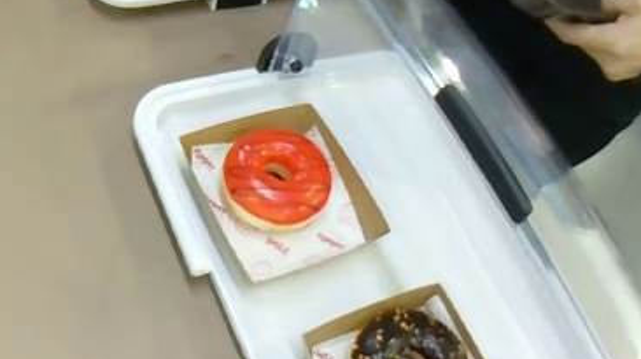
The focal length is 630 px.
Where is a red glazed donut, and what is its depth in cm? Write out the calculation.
Location: (274, 170)
Endpoints: (223, 180), (330, 180)
Size in pixels = 330 - 223 = 107 px
True size ≈ 8.7 cm
Distance = focal length · true size / size in pixels = 630 · 8.7 / 107 = 51.2 cm
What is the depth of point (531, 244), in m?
0.344
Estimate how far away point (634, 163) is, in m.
1.997
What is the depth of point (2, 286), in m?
0.451
